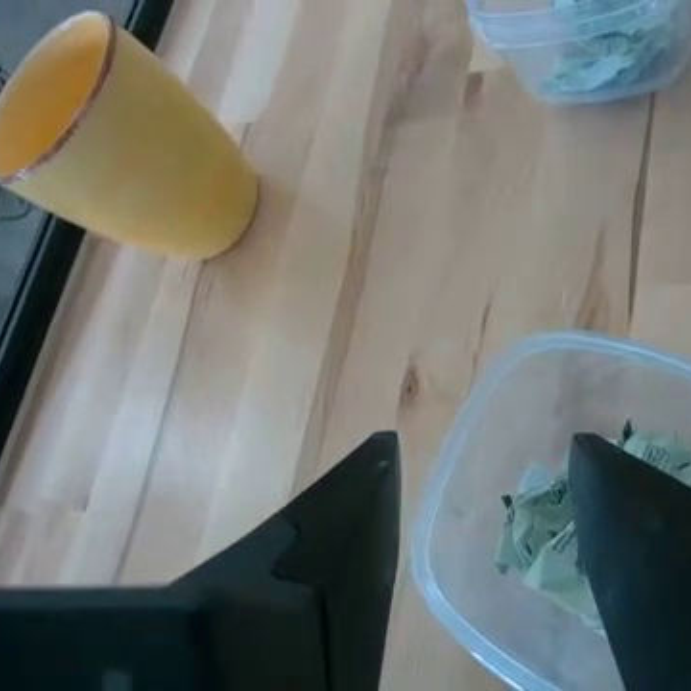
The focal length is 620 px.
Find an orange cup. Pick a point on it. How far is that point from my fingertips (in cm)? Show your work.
Where the fingertips would meet: at (487, 460), depth ≈ 11.0 cm
Orange cup: at (106, 144), depth ≈ 25.1 cm
Forward = object depth − fingertip depth = 25.1 − 11.0 = 14.1 cm
Right of the fingertips ≈ -14.2 cm
Down from the fingertips ≈ -10.3 cm
Distance = √(forward² + right² + down²) = √(14.1² + (-14.2)² + (-10.3)²) = 22.5 cm
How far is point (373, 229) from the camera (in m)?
0.288
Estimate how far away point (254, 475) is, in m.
0.272
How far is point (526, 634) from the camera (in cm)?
19.6
